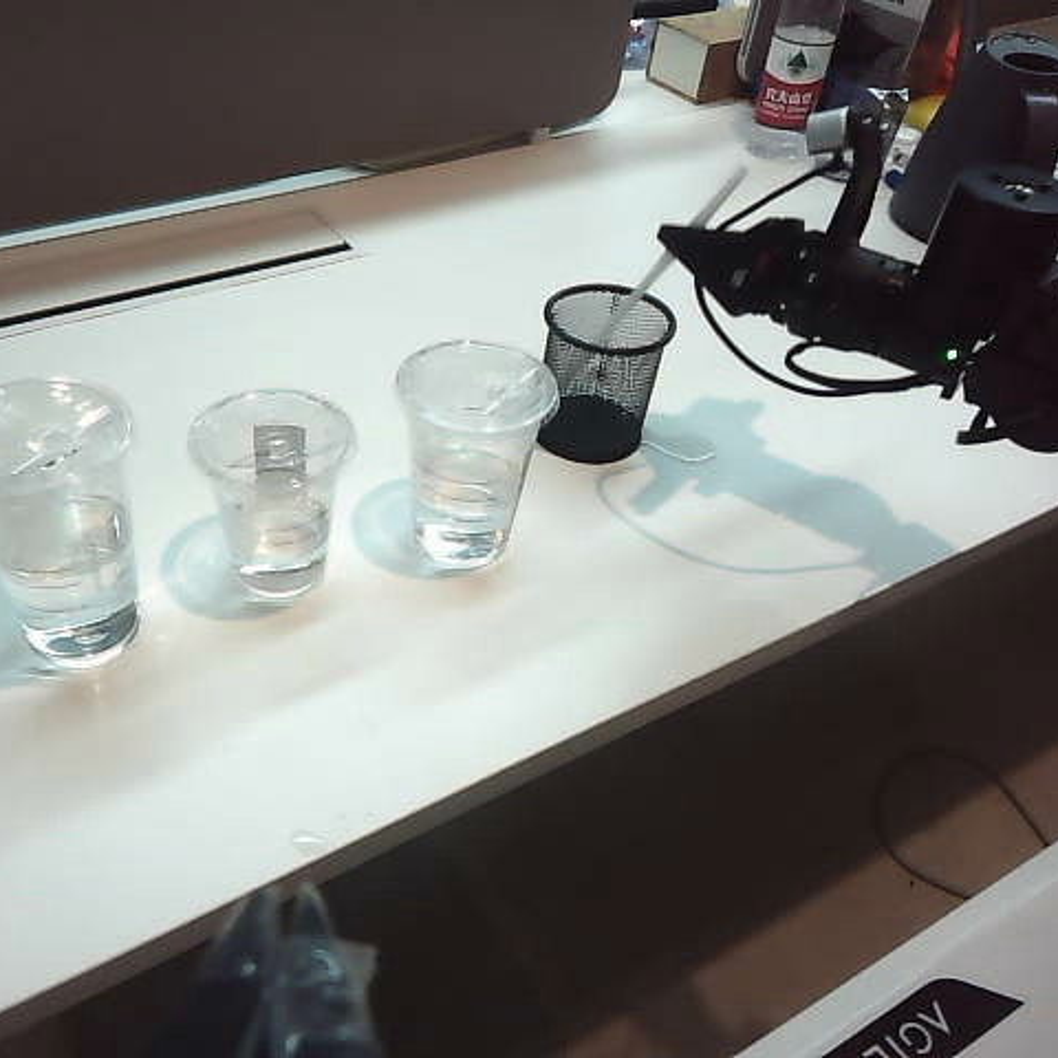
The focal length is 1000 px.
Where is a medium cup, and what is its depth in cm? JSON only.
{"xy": [34, 450], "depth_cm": 50.4}
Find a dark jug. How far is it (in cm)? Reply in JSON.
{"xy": [1003, 111], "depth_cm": 91.3}
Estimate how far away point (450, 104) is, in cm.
108.3
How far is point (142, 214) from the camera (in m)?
1.01
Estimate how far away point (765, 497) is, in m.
0.71
